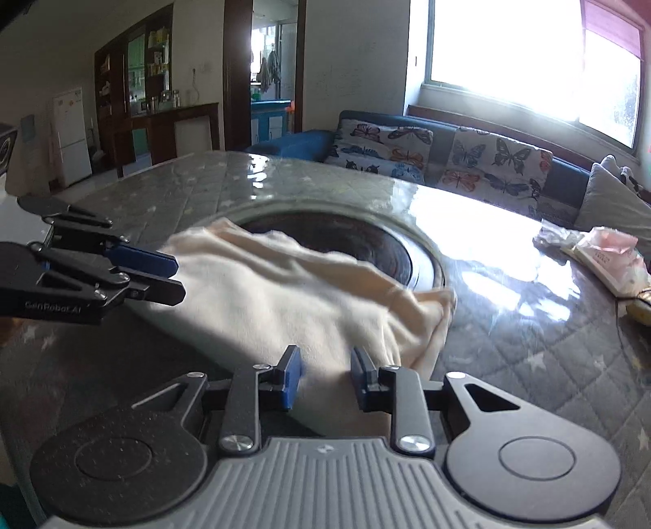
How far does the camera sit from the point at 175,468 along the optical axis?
4.4cm

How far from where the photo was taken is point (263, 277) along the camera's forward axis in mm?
253

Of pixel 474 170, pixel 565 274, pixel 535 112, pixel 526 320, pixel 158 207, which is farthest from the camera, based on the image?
pixel 535 112

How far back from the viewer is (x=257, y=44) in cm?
310.5

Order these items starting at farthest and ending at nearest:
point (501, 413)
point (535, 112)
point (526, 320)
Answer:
point (535, 112)
point (526, 320)
point (501, 413)

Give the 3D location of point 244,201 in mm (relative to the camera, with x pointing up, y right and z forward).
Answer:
(120, -124, 438)

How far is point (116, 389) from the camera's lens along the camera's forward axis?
0.528 ft

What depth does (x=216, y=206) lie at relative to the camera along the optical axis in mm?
421

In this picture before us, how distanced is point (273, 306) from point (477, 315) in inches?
6.93

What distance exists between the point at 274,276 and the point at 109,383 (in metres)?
0.161

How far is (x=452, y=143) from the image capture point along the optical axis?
5.113 ft

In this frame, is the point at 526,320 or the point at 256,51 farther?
the point at 256,51

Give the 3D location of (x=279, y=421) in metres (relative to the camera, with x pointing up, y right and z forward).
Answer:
(-0.073, -0.024, 0.144)

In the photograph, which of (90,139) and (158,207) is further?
(90,139)

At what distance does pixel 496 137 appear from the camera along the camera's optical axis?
4.558 ft

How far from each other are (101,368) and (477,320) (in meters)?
0.308

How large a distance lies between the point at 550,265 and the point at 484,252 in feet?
0.359

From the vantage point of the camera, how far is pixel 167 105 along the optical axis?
2371mm

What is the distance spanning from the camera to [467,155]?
4.937 feet

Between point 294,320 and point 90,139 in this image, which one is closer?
point 294,320

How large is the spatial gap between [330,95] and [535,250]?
204.1 centimetres

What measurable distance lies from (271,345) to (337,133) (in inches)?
76.55

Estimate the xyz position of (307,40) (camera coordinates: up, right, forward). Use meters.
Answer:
(1.795, -0.136, 1.722)
